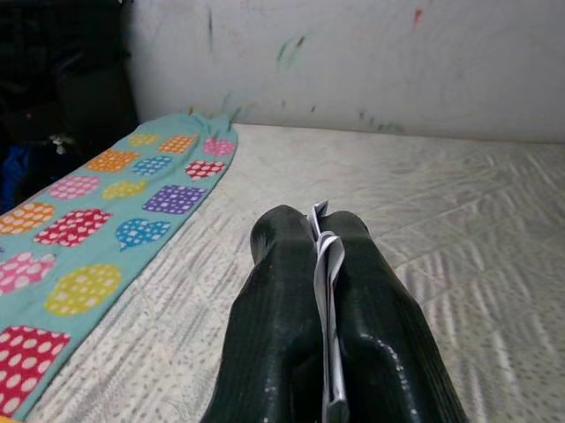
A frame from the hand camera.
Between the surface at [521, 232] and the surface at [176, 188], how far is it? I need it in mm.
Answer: 851 millimeters
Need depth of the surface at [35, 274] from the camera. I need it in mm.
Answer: 719 millimeters
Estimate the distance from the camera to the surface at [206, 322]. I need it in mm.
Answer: 604 millimeters
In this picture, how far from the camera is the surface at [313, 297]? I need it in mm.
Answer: 62 millimeters
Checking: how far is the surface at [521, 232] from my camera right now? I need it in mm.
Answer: 793 millimeters
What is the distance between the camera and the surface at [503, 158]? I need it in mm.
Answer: 1087 millimeters
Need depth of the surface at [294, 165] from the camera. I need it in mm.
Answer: 1093 millimeters
